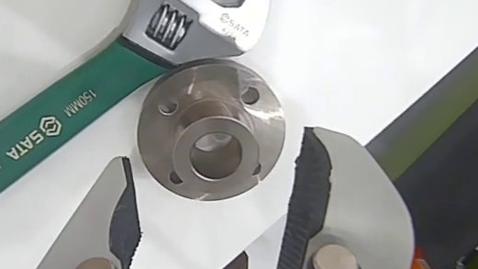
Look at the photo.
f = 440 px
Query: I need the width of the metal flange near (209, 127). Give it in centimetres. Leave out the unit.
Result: 5.4
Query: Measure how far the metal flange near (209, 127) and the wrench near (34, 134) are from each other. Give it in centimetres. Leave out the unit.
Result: 6.4
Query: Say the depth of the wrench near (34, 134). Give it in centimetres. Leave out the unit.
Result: 15.7
